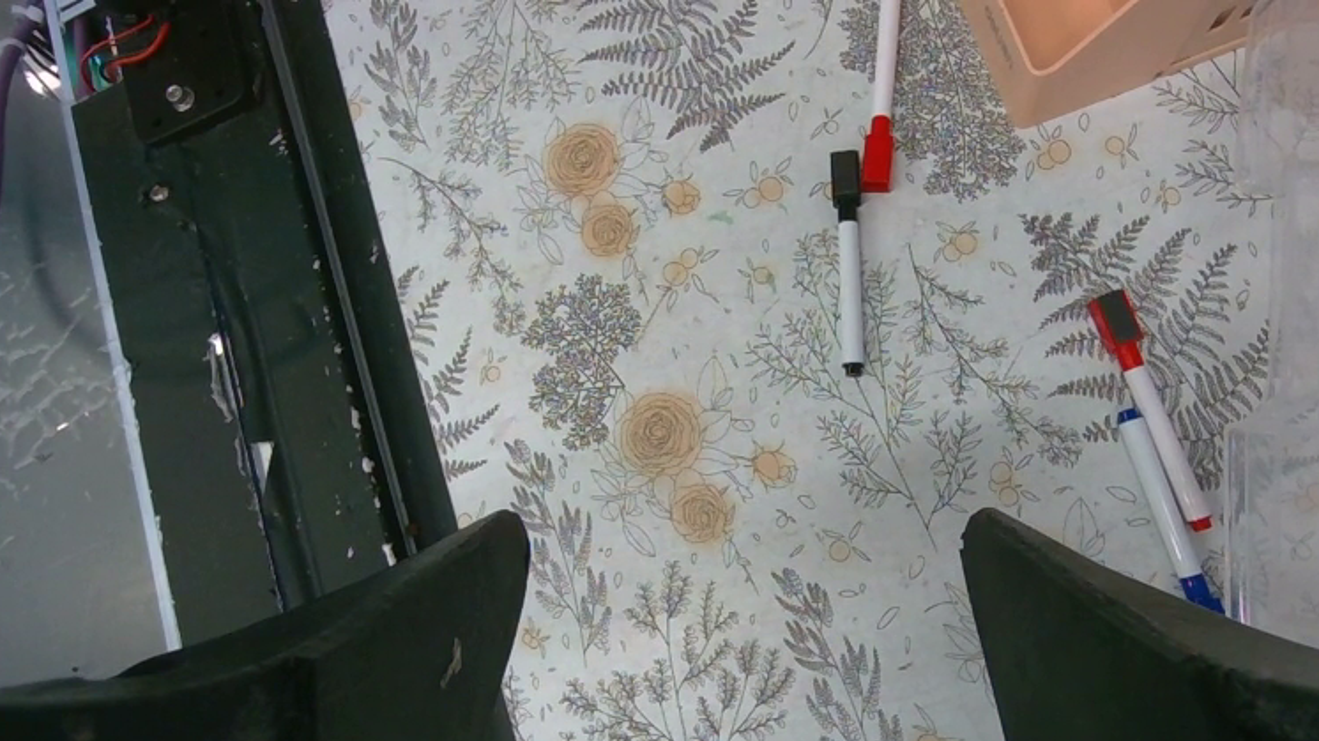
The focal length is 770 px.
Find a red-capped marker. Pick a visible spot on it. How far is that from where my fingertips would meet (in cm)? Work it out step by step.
Where the fingertips would meet: pixel (744, 527), depth ≈ 14.9 cm
Red-capped marker: pixel (1113, 313), depth ≈ 32.0 cm
Ahead = object depth − fingertip depth = 32.0 − 14.9 = 17.1 cm
Right of the fingertips ≈ 15.4 cm
Down from the fingertips ≈ -6.8 cm
Distance = √(ahead² + right² + down²) = √(17.1² + 15.4² + (-6.8)²) = 24.0 cm
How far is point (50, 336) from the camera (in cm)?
41.9
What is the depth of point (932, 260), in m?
0.35
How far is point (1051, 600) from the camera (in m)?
0.11
